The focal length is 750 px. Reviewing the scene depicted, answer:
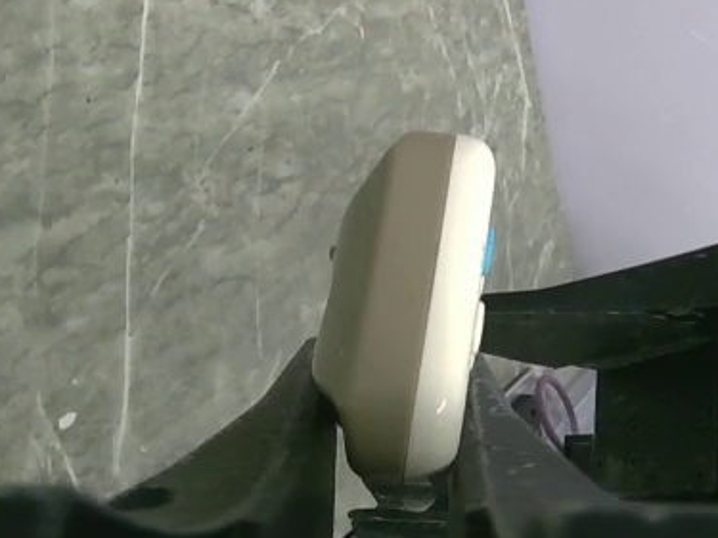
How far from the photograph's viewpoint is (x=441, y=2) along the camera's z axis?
55.3 centimetres

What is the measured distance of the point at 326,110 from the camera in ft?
1.449

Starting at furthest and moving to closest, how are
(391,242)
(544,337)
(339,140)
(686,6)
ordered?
(686,6)
(339,140)
(544,337)
(391,242)

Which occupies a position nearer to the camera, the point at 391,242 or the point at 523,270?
the point at 391,242

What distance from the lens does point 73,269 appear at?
0.312m

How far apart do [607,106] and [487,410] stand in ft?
2.090

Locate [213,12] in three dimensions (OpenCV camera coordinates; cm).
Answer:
(-7.1, -12.7, 37.9)

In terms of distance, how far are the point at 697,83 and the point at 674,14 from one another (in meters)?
0.063

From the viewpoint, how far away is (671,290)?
181mm

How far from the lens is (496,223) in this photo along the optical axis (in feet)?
1.964

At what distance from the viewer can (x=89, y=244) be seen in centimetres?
31.8

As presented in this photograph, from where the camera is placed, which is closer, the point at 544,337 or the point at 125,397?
the point at 544,337

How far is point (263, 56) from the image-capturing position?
0.404m

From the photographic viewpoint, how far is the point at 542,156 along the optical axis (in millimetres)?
676

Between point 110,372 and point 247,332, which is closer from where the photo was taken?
point 110,372

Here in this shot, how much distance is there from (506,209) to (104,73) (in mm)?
366

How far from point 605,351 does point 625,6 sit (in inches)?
21.20

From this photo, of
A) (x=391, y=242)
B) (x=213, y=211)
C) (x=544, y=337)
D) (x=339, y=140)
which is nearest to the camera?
(x=391, y=242)

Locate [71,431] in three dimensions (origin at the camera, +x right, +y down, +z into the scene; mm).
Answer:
(-113, 64, 307)

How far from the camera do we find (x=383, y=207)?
0.370 feet

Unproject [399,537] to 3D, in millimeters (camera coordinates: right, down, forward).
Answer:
(10, 66, 182)

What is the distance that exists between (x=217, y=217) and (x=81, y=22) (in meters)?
0.104

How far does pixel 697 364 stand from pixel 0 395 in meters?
0.242
